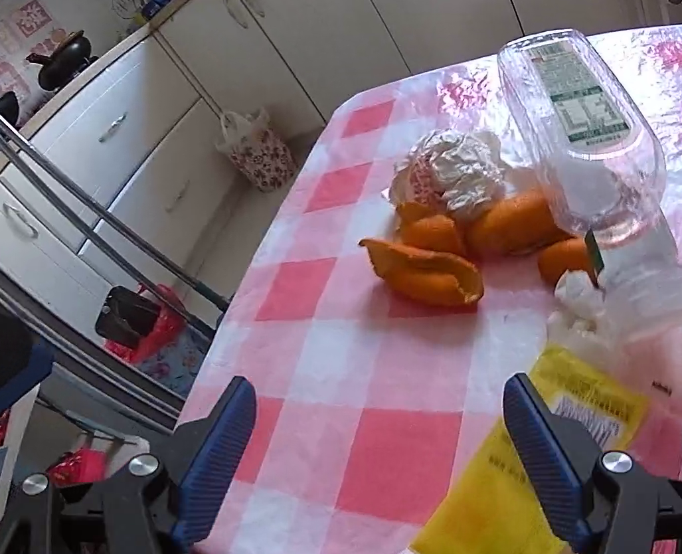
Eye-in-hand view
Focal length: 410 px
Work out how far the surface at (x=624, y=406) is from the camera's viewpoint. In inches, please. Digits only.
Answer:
4.7
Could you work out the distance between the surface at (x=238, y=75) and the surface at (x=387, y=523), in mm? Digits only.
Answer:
1451
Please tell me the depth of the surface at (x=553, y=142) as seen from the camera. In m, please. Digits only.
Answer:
0.152
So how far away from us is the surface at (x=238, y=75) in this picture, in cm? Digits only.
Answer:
129.2
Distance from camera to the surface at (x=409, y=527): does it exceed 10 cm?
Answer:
Yes
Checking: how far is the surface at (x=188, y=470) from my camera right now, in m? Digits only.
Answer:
0.076
